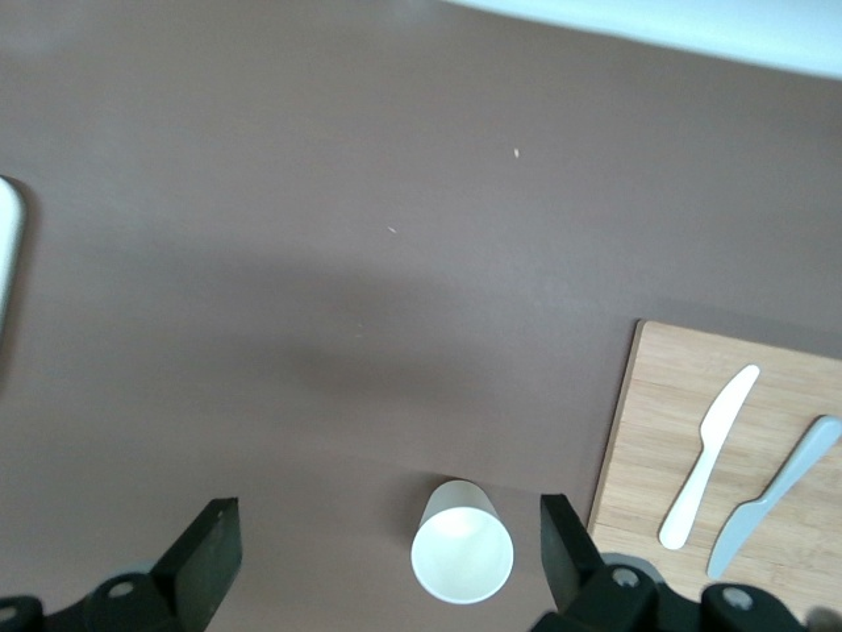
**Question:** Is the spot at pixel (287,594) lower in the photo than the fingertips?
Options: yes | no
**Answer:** yes

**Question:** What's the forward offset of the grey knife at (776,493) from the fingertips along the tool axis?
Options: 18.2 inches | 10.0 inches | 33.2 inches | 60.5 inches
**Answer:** 10.0 inches

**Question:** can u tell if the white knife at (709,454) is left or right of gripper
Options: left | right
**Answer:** right

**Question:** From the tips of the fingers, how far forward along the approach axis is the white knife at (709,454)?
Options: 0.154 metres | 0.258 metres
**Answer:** 0.258 metres

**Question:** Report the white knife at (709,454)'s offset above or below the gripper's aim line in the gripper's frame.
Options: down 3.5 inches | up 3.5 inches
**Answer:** down 3.5 inches

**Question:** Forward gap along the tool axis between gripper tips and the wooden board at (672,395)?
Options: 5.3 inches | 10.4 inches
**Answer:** 10.4 inches

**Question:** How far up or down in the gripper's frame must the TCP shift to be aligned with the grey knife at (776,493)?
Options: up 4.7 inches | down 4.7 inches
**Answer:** down 4.7 inches

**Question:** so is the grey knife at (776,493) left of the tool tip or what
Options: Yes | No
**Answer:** No

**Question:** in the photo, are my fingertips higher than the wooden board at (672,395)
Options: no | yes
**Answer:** no

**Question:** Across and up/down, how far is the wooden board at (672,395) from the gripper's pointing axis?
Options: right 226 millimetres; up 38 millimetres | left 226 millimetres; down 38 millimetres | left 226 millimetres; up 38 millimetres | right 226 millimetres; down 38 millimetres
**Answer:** right 226 millimetres; down 38 millimetres

